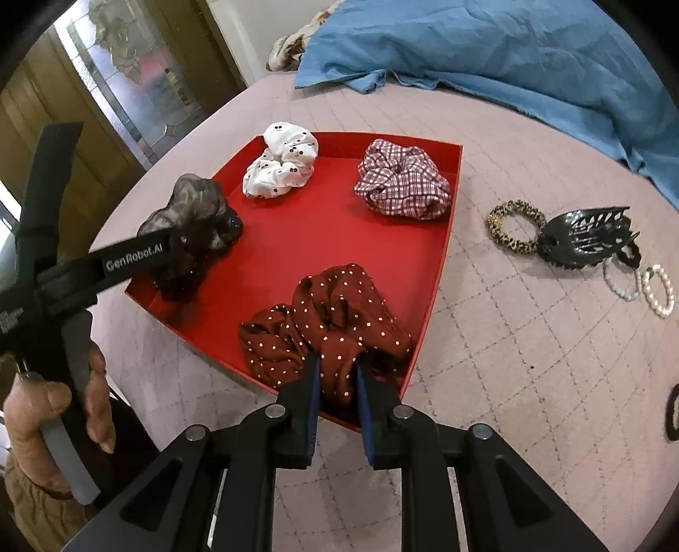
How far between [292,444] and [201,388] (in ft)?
0.42

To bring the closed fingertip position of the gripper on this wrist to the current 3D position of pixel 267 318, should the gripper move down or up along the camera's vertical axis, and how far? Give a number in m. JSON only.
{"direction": "up", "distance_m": 0.022}

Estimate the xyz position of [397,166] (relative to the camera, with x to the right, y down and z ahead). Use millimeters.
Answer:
(50, -102, 188)

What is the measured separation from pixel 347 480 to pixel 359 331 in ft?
0.28

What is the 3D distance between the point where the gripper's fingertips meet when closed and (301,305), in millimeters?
35

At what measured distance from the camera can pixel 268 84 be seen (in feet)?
1.75

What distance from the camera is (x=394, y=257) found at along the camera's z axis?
18.0cm

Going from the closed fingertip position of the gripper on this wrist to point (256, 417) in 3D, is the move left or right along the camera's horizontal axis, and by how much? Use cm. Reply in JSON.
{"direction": "left", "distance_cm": 2.6}

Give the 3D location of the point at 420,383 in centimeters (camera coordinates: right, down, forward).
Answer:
(4.8, 5.1, 13.7)

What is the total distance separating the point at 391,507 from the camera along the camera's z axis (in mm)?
103

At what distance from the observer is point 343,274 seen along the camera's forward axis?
133 mm

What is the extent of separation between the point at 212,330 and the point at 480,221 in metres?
0.23

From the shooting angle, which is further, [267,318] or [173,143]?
[173,143]

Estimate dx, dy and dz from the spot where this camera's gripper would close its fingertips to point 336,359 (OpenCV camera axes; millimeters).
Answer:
(0, -7, -18)

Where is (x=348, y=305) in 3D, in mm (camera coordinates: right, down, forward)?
(6, 6, 122)

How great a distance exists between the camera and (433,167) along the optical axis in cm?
19.6

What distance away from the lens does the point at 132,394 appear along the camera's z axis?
0.18 metres

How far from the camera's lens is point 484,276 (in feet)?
0.53

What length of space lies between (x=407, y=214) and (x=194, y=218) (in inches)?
6.27

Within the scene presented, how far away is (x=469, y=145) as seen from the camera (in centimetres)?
23.7

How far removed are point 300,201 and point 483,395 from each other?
214mm

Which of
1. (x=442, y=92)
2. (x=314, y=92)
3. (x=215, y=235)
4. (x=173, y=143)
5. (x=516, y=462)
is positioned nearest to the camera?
(x=516, y=462)

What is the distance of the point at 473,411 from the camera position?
0.398 feet

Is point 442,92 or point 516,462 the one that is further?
point 442,92

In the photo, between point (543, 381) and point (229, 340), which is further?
point (229, 340)

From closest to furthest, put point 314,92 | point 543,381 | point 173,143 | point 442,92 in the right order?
point 543,381
point 442,92
point 314,92
point 173,143

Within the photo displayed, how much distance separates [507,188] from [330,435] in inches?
10.04
